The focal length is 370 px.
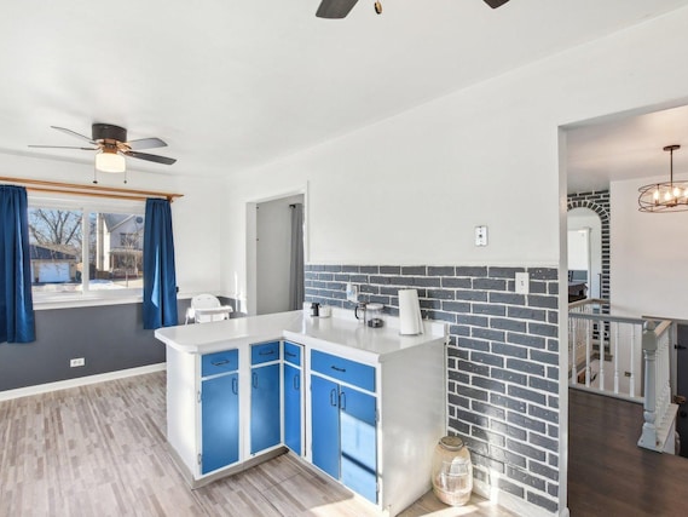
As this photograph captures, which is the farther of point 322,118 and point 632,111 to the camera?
point 322,118

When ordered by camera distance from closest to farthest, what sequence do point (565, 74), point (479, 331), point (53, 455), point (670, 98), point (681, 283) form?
point (670, 98)
point (565, 74)
point (479, 331)
point (53, 455)
point (681, 283)

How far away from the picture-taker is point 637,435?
306cm

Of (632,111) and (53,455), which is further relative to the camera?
(53,455)

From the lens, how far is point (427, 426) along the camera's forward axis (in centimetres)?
233

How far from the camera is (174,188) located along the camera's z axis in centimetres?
493

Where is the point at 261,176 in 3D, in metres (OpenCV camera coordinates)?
(-0.99, -0.99, 4.42)

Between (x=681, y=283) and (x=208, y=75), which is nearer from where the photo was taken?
(x=208, y=75)

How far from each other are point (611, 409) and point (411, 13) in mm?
3893

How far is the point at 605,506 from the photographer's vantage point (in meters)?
2.17

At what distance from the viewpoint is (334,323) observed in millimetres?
3004

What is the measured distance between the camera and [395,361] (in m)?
2.14

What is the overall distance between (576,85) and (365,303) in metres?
1.92

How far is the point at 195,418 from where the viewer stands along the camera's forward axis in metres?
2.35

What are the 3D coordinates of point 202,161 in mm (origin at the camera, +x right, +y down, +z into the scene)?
(-1632, -1117, 4250)

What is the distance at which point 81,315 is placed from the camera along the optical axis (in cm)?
425

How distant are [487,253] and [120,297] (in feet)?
14.1

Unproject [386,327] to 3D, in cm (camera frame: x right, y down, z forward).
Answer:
(32, 52, 280)

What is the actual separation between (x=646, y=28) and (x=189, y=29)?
7.03ft

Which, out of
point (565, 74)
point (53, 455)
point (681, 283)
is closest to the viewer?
point (565, 74)

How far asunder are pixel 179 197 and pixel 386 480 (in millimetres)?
4281

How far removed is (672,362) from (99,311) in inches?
266

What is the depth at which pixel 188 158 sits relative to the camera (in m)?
4.08
